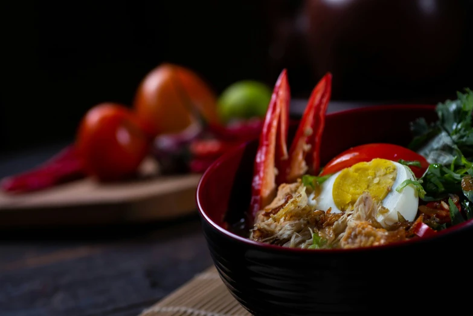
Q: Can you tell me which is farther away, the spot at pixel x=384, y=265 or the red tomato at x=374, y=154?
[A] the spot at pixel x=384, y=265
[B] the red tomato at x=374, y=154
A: [B]
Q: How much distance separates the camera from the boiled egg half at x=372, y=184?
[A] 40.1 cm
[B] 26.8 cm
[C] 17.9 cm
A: [A]
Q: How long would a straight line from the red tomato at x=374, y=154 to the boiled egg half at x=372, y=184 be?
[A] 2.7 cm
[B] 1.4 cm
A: [A]
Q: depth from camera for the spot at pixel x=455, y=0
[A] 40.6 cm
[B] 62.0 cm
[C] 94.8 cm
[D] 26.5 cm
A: [B]
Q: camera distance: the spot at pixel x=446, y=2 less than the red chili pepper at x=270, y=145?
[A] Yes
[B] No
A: [B]
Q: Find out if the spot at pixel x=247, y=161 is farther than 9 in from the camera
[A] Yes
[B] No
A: [A]
